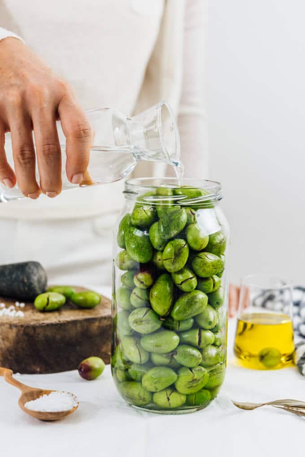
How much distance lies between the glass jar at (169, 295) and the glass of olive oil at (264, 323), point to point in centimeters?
roughly 15.2 cm

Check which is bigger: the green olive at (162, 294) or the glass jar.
the glass jar

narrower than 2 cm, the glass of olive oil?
nope

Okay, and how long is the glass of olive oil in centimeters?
roughly 8.2 cm

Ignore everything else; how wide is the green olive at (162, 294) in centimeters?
roughly 1.7 cm

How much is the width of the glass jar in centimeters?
roughly 8.3 cm

